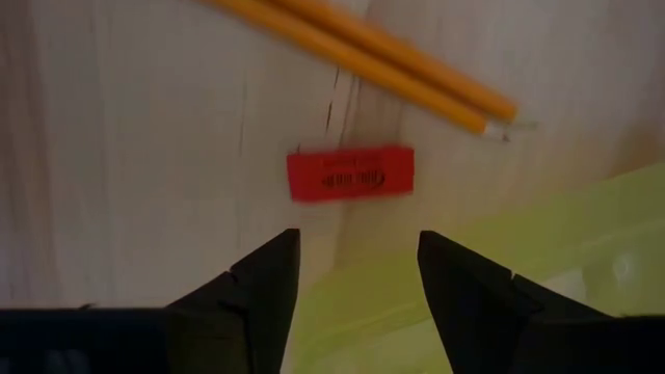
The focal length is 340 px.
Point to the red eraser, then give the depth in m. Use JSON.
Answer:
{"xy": [352, 172], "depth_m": 0.140}

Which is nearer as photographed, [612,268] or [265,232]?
[265,232]

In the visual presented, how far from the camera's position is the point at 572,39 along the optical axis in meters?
0.143

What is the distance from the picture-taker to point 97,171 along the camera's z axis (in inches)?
5.22

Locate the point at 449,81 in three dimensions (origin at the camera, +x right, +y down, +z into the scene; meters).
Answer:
(0.046, -0.044, 0.135)

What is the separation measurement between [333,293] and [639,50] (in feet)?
0.588

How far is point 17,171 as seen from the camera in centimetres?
12.8

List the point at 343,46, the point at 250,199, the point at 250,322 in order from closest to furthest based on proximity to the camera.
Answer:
the point at 250,322, the point at 343,46, the point at 250,199

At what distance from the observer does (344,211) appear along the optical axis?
0.506 ft

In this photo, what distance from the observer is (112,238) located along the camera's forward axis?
142mm

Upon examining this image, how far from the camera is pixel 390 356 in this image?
0.183m

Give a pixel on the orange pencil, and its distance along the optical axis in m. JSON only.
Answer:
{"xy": [390, 67], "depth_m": 0.132}

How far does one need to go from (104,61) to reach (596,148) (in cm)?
21.7

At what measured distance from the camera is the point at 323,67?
133mm

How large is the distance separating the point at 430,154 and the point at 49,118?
0.500 feet

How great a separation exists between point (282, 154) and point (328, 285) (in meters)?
0.069

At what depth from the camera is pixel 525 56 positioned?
143mm

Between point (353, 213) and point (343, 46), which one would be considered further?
point (353, 213)

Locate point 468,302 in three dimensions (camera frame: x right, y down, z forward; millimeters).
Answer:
(30, 26, 77)
